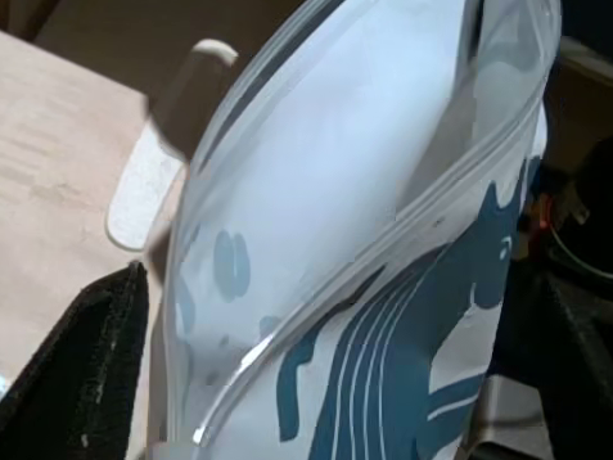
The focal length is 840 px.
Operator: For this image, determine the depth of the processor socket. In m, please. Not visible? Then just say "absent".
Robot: absent
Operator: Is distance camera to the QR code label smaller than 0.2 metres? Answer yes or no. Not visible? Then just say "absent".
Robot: absent
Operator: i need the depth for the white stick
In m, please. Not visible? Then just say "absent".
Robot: approximately 0.432 metres
